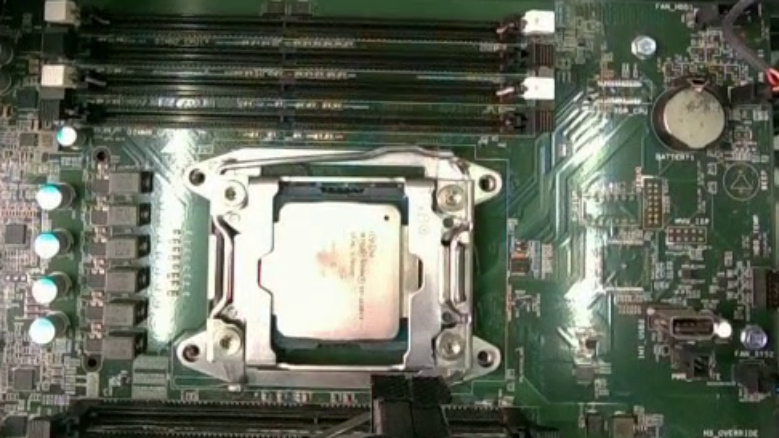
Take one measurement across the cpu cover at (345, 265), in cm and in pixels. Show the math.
Physical size ≈ 8.2 cm
Endpoints: (210, 265), (472, 265)
Apparent size = 472 - 210 = 262 px
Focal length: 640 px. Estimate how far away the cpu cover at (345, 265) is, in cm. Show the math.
Depth = focal length · physical size / apparent size = 640 · 8.2 / 262 = 20.0 cm
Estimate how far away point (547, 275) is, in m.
0.205
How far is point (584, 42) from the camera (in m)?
0.211
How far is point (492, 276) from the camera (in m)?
0.205
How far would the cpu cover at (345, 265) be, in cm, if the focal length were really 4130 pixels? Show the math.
Depth = focal length · physical size / apparent size = 4130 · 8.2 / 262 = 129.3 cm
